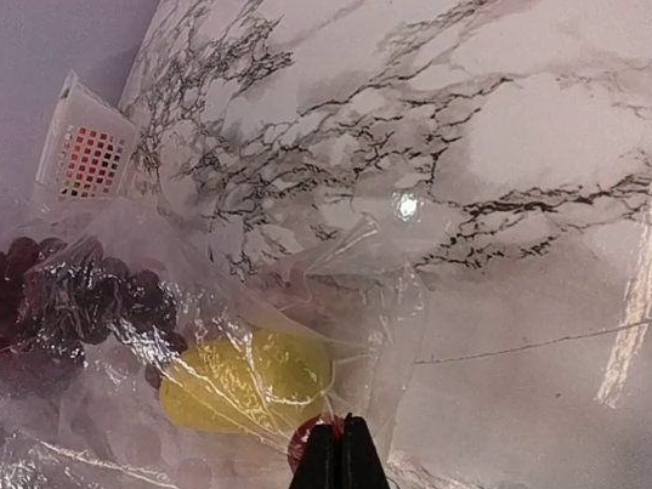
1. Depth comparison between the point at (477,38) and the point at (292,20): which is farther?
the point at (292,20)
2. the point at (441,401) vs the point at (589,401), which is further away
the point at (441,401)
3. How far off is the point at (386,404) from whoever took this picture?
15.0 cm
